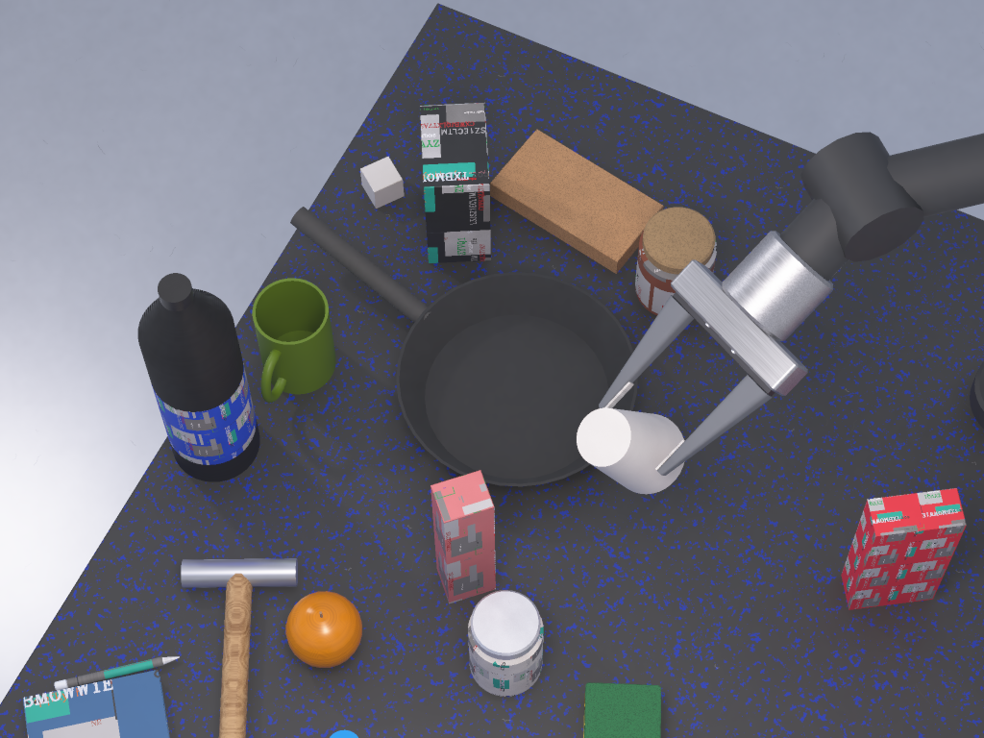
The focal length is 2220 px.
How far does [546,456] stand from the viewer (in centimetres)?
220.6

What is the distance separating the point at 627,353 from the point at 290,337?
1.137ft

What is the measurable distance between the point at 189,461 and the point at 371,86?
1182 millimetres

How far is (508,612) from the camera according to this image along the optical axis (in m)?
2.017

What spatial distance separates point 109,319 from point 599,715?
4.105 ft

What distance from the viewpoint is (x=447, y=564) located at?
80.76 inches

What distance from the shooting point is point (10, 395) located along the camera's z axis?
3.002m

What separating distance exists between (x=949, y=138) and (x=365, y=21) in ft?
2.855

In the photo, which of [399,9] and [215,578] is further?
[399,9]

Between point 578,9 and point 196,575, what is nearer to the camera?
point 196,575

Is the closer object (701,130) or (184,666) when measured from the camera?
(184,666)

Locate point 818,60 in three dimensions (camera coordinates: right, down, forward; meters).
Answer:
(0.478, -0.452, 3.249)

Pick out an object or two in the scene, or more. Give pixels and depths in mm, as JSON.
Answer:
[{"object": "jar", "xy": [505, 643], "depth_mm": 2003}, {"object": "box", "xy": [455, 182], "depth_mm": 2187}]

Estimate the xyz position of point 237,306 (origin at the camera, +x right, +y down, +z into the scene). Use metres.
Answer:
(-0.351, -0.087, 3.064)

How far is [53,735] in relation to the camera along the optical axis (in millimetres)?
2066

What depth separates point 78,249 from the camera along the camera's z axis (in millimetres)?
3108

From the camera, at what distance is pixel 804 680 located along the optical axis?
2.100 meters

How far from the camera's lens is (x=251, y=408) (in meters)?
2.146
